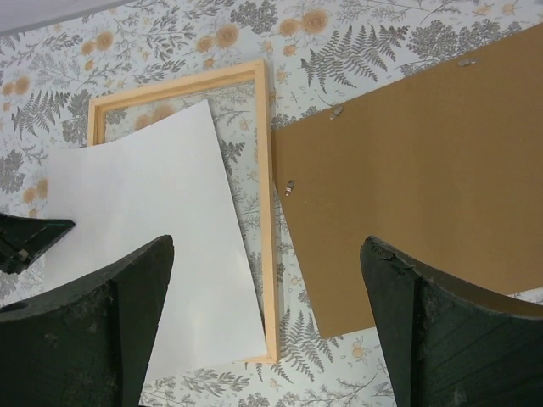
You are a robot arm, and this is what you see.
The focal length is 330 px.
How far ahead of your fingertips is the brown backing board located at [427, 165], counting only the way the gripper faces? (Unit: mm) 229 millimetres.
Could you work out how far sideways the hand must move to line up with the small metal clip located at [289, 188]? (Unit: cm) Right 3.4 centimetres.
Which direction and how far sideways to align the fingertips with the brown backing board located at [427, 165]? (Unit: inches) Right 8.3 inches.
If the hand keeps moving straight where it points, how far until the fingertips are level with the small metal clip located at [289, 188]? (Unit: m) 0.242 metres.
